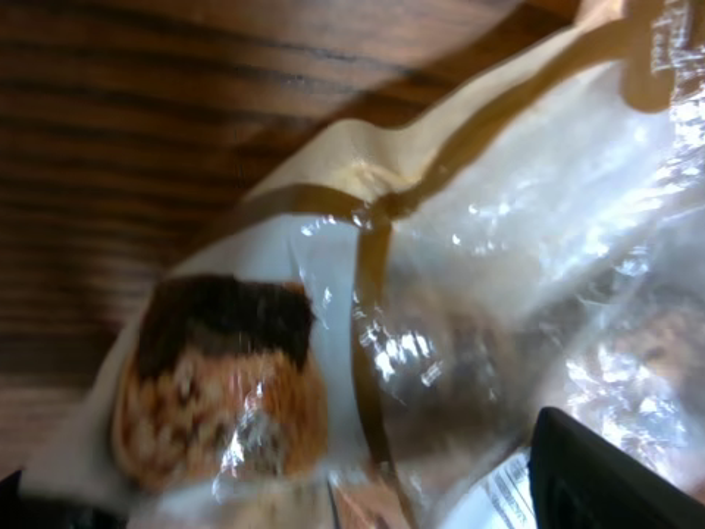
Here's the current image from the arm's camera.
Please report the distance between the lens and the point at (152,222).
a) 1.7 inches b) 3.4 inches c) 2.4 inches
b
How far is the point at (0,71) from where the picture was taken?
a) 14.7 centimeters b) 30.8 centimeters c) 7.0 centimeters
c
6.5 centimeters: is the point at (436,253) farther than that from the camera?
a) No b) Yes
b
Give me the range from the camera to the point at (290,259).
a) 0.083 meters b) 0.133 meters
a
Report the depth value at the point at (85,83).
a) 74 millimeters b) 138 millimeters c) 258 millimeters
a
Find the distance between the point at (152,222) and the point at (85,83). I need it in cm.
2.5 centimeters
